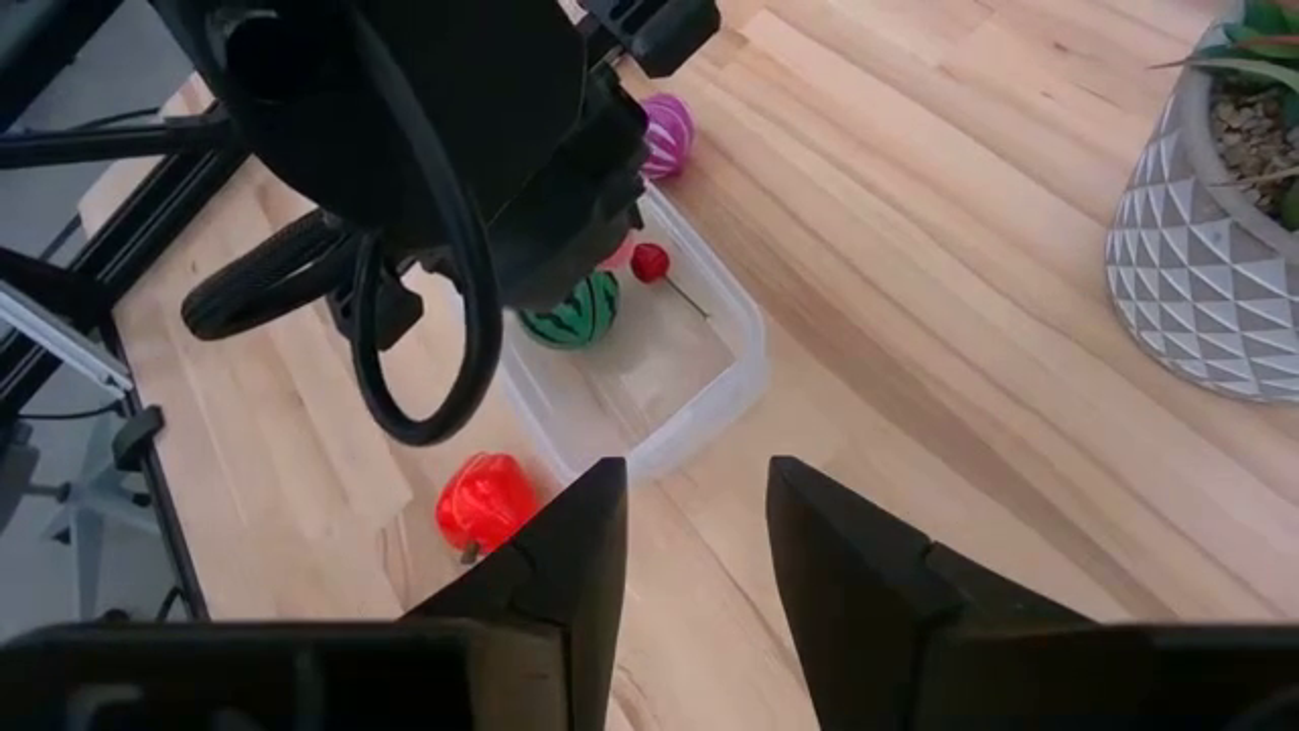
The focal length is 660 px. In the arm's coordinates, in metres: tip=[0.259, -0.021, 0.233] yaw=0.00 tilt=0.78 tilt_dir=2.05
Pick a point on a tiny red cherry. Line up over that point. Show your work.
Tiny red cherry: at (650, 262)
Going straight down, the gripper lands at: (872, 553)
Gap right in the image ≈ -0.110 m
Gap up in the image ≈ 0.170 m
Image right, in the arm's axes = (cos(yaw), sin(yaw)) = (cos(0.00), sin(0.00)) = (1.000, 0.000)
Image up, in the arm's axes = (-sin(yaw), cos(yaw)) = (0.000, 1.000)
Move = gap right * image right + gap up * image up = -0.110 * (1.000, 0.000) + 0.170 * (0.000, 1.000) = (-0.110, 0.170) m
Target = tip + move = (0.259, -0.021) + (-0.110, 0.170) = (0.149, 0.149) m
Distance to move = sqrt((-0.110)^2 + 0.170^2) = 0.202 m
Lined up already (within 0.02 m)? 0.202 >= 0.02, so no
